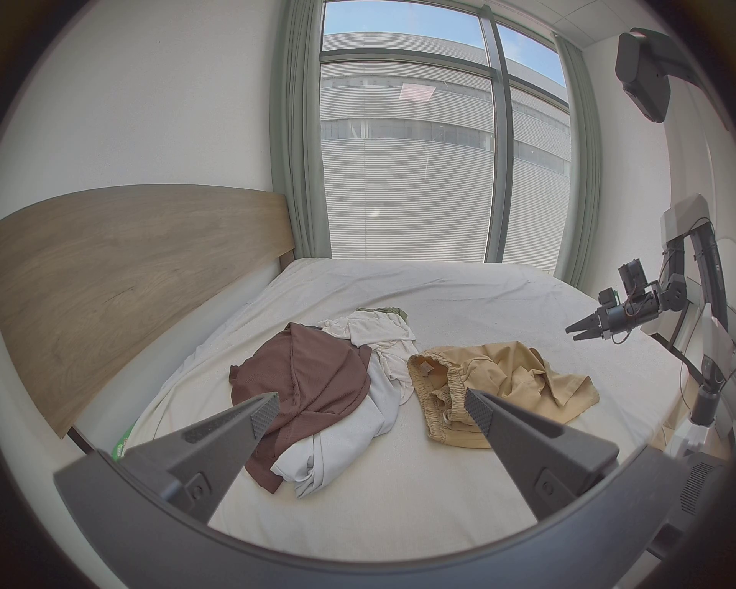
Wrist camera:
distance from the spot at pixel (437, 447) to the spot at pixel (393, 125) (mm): 1737
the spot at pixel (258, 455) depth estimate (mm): 223
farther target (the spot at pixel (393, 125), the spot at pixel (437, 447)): spot at pixel (393, 125)
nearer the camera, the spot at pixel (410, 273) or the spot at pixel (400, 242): spot at pixel (410, 273)
